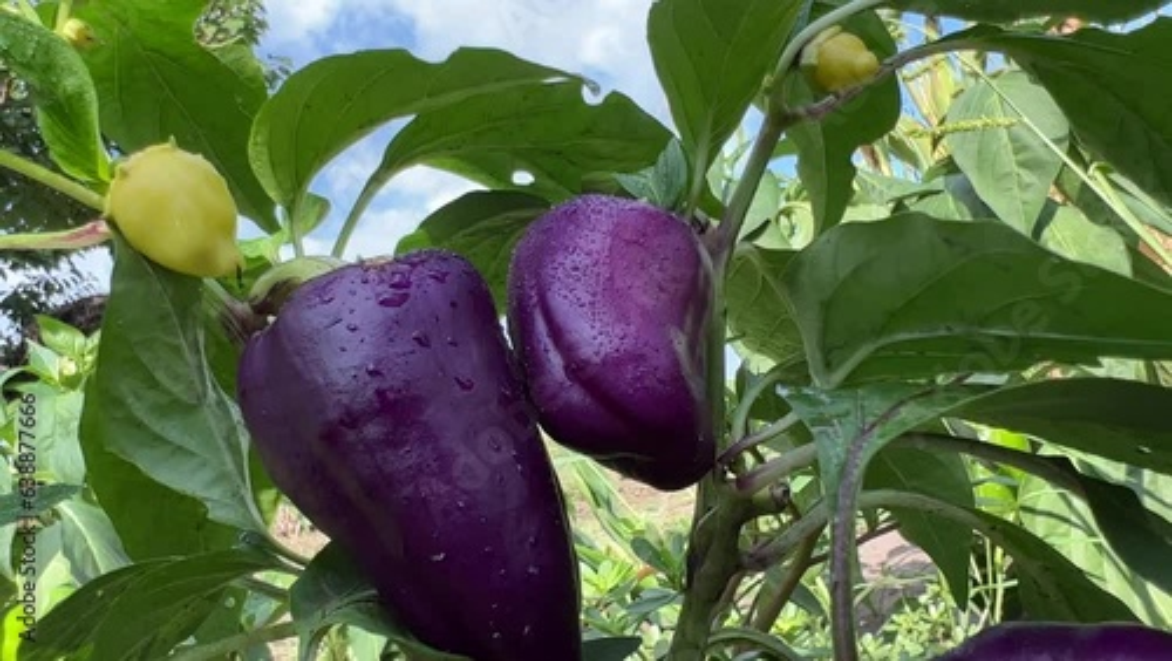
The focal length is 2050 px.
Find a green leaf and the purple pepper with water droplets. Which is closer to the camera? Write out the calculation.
Green leaf: pixel (366, 106), depth ≈ 62.8 cm
Purple pepper with water droplets: pixel (617, 336), depth ≈ 51.6 cm
Comparison: 51.6 < 62.8
Closer to the camera: purple pepper with water droplets
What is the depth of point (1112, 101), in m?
0.61
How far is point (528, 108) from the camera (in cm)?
65.3
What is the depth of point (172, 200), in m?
0.54
